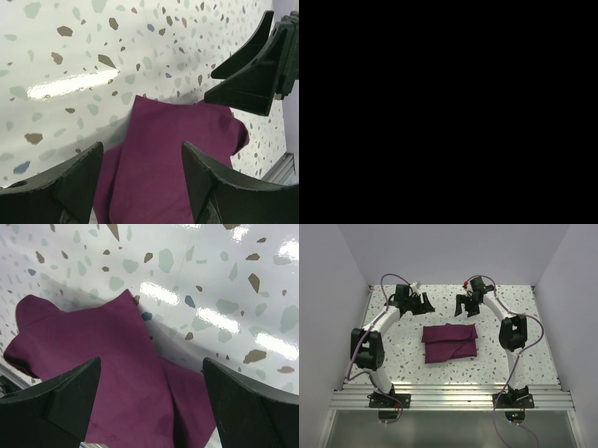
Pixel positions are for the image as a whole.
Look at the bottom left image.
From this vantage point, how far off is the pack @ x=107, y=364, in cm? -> approx. 21.1 centimetres
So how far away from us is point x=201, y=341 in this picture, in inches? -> approx. 8.6 inches
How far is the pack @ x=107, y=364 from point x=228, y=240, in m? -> approx. 0.175 metres
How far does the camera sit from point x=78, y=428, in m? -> approx. 0.104 metres
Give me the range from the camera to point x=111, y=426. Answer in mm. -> approx. 232 millimetres
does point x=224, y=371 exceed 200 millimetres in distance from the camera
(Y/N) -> N
